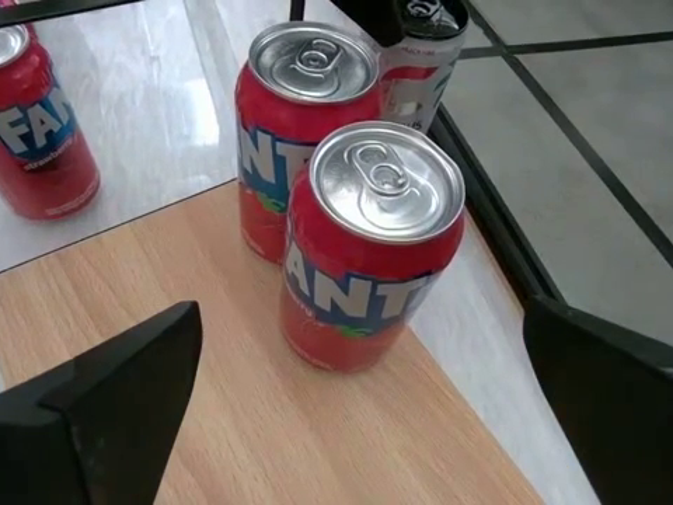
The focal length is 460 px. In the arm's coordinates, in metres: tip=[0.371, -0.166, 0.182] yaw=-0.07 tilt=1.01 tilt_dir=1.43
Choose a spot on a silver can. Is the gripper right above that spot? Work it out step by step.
Silver can: at (418, 61)
Going straight down, the gripper lands at: (306, 466)
Offset right in the image ≈ 0.047 m
Offset up in the image ≈ 0.184 m
Image right, in the arm's axes = (cos(yaw), sin(yaw)) = (cos(-0.07), sin(-0.07)) = (0.998, -0.070)
Image up, in the arm's axes = (-sin(yaw), cos(yaw)) = (0.070, 0.998)
Move = offset right · image right + offset up · image up = 0.047 · (0.998, -0.070) + 0.184 · (0.070, 0.998) = (0.060, 0.180) m
Goal = tip + move = (0.371, -0.166) + (0.060, 0.180) = (0.431, 0.014) m
Length of the move = √(0.060² + 0.180²) = 0.190 m
Lined up (within 0.02 m)? 0.190 ≥ 0.02, so no
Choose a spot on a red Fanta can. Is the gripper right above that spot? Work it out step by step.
Red Fanta can: at (373, 236)
Going straight down, the gripper lands at: (306, 466)
Offset right in the image ≈ 0.009 m
Offset up in the image ≈ 0.042 m
Image right, in the arm's axes = (cos(yaw), sin(yaw)) = (cos(-0.07), sin(-0.07)) = (0.998, -0.070)
Image up, in the arm's axes = (-sin(yaw), cos(yaw)) = (0.070, 0.998)
Move = offset right · image right + offset up · image up = 0.009 · (0.998, -0.070) + 0.042 · (0.070, 0.998) = (0.012, 0.041) m
Goal = tip + move = (0.371, -0.166) + (0.012, 0.041) = (0.383, -0.125) m
Length of the move = √(0.012² + 0.041²) = 0.043 m
Lined up (within 0.02 m)? 0.043 ≥ 0.02, so no
